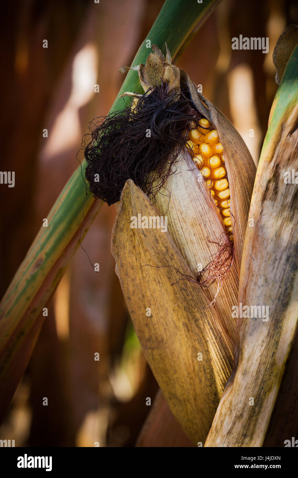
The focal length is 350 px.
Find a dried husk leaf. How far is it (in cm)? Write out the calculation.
Position in the image: (171, 319)
Opposite edges: (123, 189), (203, 442)
Span in pixels = sqrt((203 - 123)^2 + (442 - 189)^2) = 265 px
True span ≈ 14.6 cm
Depth = focal length * true span / span in pixels = 350 * 14.6 / 265 = 19.3 cm
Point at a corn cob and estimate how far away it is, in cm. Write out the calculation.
Position in the image: (211, 166)
Opposite edges: (199, 119), (232, 239)
Span in pixels = sqrt((232 - 199)^2 + (239 - 119)^2) = 124 px
True span ≈ 6.8 cm
Depth = focal length * true span / span in pixels = 350 * 6.8 / 124 = 19.2 cm
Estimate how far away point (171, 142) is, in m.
0.19
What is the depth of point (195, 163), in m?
0.19
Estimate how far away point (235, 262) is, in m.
0.19
